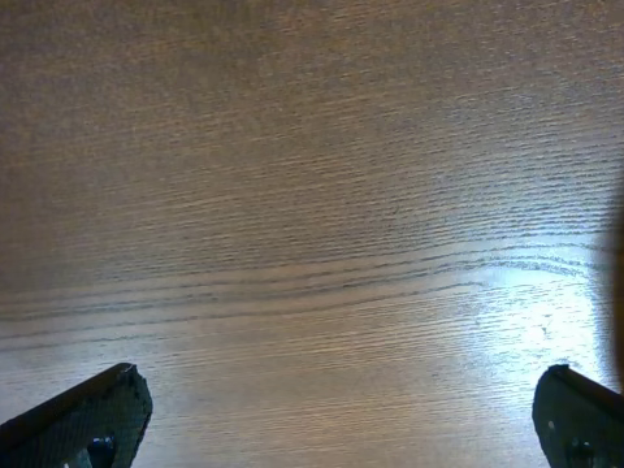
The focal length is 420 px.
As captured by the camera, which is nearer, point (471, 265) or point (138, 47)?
point (138, 47)

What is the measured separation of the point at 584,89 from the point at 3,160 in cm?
27.3

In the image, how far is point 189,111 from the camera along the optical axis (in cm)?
19.6

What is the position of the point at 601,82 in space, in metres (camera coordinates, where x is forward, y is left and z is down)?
(0.175, -0.127, -0.066)

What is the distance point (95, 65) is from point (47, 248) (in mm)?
100

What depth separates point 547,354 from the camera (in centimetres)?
22.9

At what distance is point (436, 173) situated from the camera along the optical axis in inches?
7.73

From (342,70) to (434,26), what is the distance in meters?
0.043

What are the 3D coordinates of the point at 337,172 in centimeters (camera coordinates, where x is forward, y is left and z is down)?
(20.0, -1.2, -2.9)

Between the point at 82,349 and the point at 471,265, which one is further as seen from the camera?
the point at 82,349

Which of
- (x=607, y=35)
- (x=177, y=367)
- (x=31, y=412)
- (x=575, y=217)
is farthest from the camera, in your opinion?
(x=177, y=367)

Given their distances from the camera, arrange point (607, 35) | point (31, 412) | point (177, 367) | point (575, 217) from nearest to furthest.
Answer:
point (31, 412)
point (607, 35)
point (575, 217)
point (177, 367)

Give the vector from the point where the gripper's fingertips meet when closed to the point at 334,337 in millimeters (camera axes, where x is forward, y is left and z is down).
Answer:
(141, -7, 23)

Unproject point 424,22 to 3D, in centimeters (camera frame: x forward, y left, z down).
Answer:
(17.3, -4.7, -8.9)

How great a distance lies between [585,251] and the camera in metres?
0.204

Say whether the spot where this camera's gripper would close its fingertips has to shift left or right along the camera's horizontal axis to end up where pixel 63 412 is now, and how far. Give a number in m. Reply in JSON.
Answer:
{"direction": "left", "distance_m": 0.047}

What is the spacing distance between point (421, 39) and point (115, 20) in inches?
5.16

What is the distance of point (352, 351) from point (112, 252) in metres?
0.140

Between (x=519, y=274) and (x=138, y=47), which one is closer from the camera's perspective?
(x=138, y=47)

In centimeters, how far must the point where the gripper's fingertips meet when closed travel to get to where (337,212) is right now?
12.2

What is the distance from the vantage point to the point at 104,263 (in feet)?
0.752

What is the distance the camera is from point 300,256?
0.219 m

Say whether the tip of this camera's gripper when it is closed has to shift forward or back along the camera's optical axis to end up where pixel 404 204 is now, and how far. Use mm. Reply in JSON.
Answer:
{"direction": "forward", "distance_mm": 109}

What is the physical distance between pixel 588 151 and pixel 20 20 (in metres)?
0.259

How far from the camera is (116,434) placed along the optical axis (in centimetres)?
8.7

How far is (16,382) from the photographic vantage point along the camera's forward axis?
10.47 inches

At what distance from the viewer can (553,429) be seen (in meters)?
0.085
